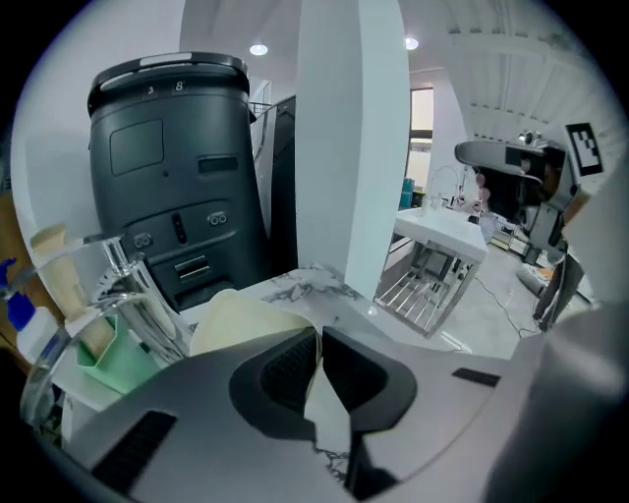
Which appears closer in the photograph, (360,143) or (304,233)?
(360,143)

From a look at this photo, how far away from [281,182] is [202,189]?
0.352 m

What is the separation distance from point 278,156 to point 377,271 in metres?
0.642

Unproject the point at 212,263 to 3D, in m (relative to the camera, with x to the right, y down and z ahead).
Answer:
(-0.342, 0.035, 0.432)

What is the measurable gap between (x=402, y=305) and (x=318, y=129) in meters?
1.122

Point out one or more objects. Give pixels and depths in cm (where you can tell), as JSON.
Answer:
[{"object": "white column", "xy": [349, 138], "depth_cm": 23.2}, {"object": "green holder", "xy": [108, 359]}, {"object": "cream soap dish", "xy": [246, 319]}]

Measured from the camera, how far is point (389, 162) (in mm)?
289

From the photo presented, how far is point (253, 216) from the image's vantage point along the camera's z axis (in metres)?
0.495

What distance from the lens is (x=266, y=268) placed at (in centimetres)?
59.5

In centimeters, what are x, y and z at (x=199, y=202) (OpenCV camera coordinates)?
(-33.7, -14.5, 34.9)

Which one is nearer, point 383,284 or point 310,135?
point 310,135

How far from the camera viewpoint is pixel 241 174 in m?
0.407

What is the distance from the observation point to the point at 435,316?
864 mm

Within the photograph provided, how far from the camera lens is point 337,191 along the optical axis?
0.983 feet

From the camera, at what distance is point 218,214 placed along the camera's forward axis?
1.315ft

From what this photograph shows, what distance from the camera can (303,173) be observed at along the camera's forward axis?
381mm

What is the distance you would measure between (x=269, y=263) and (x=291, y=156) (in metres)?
0.448

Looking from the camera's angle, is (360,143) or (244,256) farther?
(244,256)
